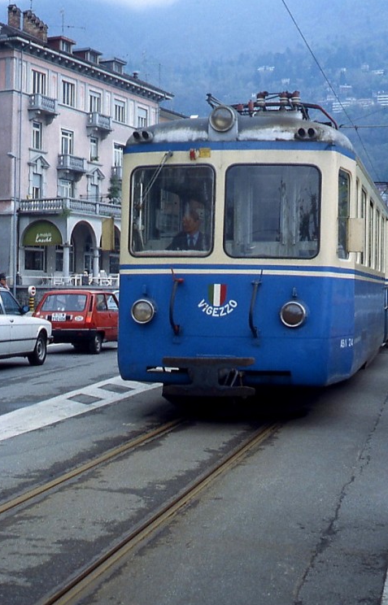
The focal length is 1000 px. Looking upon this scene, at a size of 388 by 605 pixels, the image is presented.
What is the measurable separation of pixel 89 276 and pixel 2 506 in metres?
53.7

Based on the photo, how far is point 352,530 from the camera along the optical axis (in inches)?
266

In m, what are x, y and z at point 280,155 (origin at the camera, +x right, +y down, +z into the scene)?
(0.93, -1.58, 10.69)

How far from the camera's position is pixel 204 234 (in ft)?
35.8

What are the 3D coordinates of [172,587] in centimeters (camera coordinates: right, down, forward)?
(-11, 153, 544)

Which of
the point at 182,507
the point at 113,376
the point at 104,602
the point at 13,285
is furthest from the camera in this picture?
the point at 13,285

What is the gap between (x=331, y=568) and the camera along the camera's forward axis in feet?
19.3

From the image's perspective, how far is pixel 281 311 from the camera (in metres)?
10.6

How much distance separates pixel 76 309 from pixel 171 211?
43.2 ft

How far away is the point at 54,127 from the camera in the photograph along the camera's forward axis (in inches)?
2443

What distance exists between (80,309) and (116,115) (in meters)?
46.9

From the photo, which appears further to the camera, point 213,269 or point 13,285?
point 13,285

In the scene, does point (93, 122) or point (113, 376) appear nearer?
point (113, 376)

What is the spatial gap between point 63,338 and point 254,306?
1351cm

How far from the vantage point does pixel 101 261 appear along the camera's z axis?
67555 mm

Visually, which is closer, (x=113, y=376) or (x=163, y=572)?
(x=163, y=572)

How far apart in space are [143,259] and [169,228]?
463 millimetres

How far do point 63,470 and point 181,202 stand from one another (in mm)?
3548

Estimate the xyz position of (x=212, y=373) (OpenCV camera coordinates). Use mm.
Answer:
(198, 752, 10597)

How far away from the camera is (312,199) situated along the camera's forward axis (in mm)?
10700

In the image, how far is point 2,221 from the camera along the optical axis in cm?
5989

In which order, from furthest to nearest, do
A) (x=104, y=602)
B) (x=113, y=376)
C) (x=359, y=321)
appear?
(x=113, y=376)
(x=359, y=321)
(x=104, y=602)

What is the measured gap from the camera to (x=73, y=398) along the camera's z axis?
1393 cm
